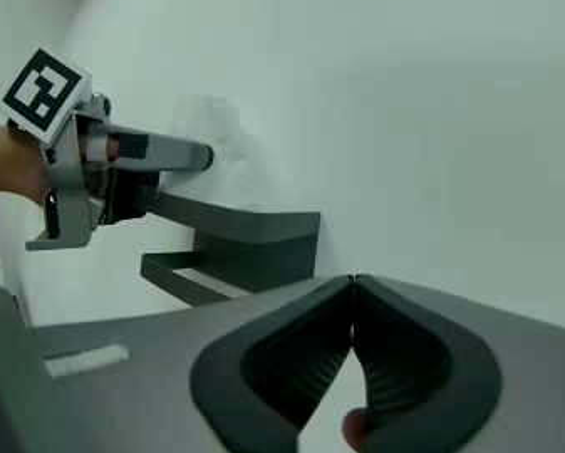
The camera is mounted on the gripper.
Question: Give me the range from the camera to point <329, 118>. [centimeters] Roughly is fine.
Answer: Somewhere near 25 centimeters.

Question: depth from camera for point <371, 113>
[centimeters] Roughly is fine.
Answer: Close to 22 centimeters.

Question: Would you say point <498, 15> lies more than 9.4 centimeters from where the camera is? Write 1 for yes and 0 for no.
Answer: 1

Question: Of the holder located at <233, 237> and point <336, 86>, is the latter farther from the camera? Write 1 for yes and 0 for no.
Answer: 1

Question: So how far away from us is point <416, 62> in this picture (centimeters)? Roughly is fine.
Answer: That's 19 centimeters.

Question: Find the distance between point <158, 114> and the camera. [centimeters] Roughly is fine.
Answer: Point <158, 114> sits about 41 centimeters away.

